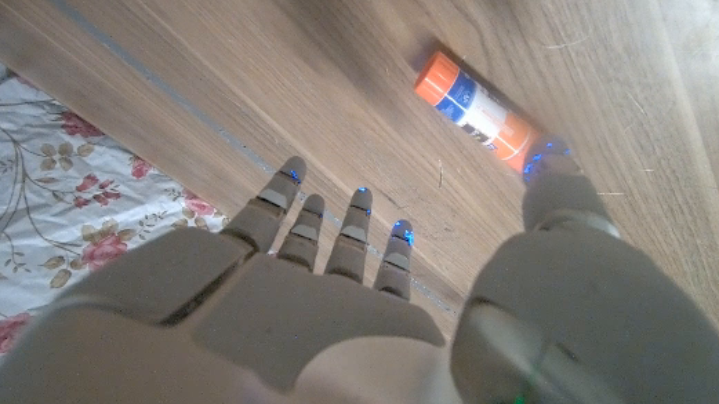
Question: What's the z-distance of the spot at (82, 272) from the camera (centimetres)? Use a full sentence.
Answer: The estimated depth of the spot at (82, 272) from the camera is 47.2 cm.

Question: What distance separates the spot at (410, 84) from the camera (centimetres)? Use a full sentence.
Answer: Along the camera's viewing axis, the spot at (410, 84) is 22.5 cm out.

Question: Please report the distance between the lens and the spot at (489, 119). Use centimetres. Use a full sentence.
Answer: Relative to the camera, the spot at (489, 119) sits at a depth of 19.3 cm.

Question: How far is it from the spot at (643, 156) over to the spot at (122, 35) (centimetres)? Use a full sentence.
Answer: The Euclidean distance from the spot at (643, 156) to the spot at (122, 35) measures 44.7 cm.

Question: For this image, is the spot at (323, 123) less than 18 cm away from the camera? True or false?
Answer: false

Question: Depth estimate for the spot at (643, 156), please. Use centimetres. Use a full sentence.
Answer: The spot at (643, 156) appears at a camera distance of 19.8 cm.

Question: Okay, the spot at (122, 35) versus the spot at (533, 87): which one's closer to the camera? Use a full sentence.
Answer: In the comparison between the spot at (122, 35) and the spot at (533, 87), the closer to the camera is the spot at (533, 87).

